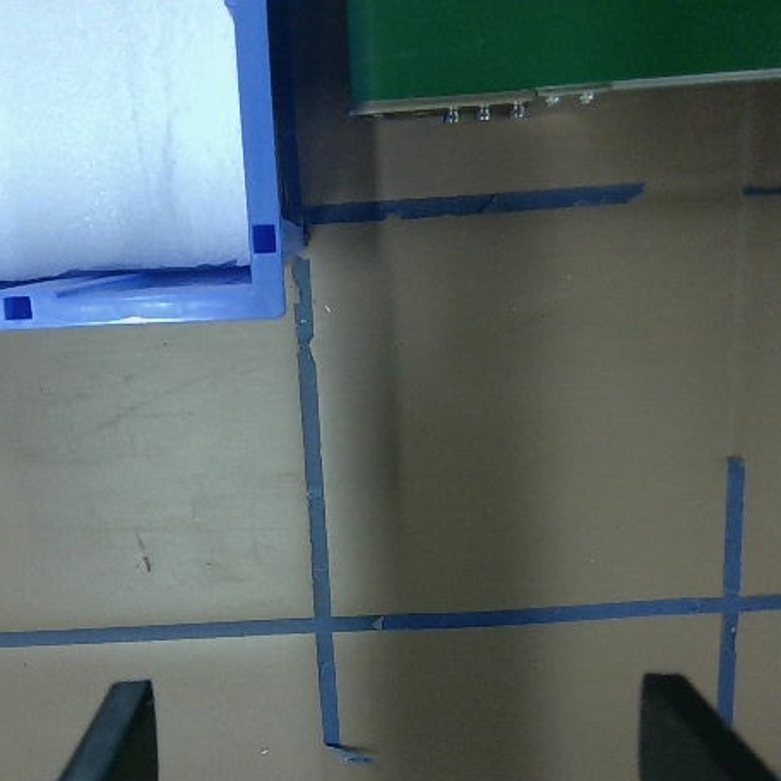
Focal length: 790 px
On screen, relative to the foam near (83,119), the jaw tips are lower.
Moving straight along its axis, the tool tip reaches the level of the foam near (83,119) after 24.9 cm.
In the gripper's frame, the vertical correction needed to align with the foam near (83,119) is 17.5 cm up.
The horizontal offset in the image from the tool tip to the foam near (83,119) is 13.6 cm to the left.
